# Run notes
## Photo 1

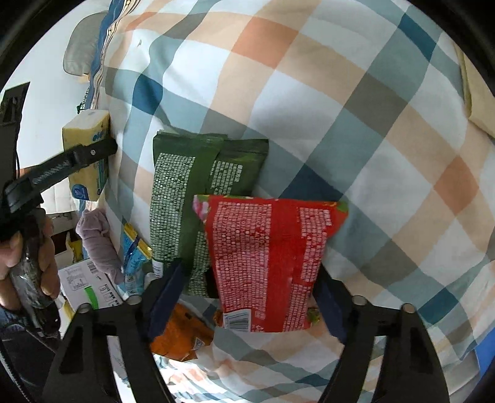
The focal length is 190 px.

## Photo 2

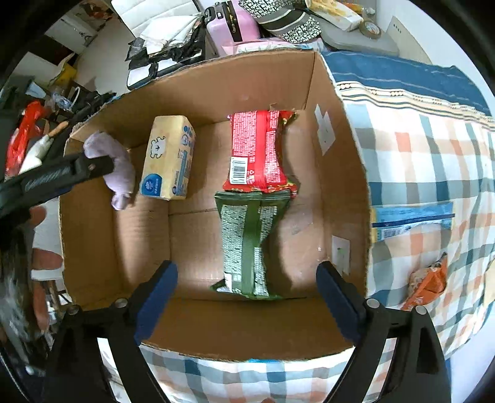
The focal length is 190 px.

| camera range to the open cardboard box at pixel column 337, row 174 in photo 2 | 14 centimetres |
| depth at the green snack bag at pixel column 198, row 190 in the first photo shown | 9 centimetres |
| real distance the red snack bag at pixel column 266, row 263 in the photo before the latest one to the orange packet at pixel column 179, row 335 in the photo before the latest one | 12 centimetres |
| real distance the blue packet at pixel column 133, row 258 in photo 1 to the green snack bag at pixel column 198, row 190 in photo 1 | 12 centimetres |
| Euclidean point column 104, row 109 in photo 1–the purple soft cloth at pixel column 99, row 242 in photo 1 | 17 centimetres |
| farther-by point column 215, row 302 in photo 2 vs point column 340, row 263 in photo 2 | 7 centimetres |
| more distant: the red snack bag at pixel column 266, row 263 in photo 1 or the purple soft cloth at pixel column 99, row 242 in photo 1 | The purple soft cloth |
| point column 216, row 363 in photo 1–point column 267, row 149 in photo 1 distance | 21 centimetres |
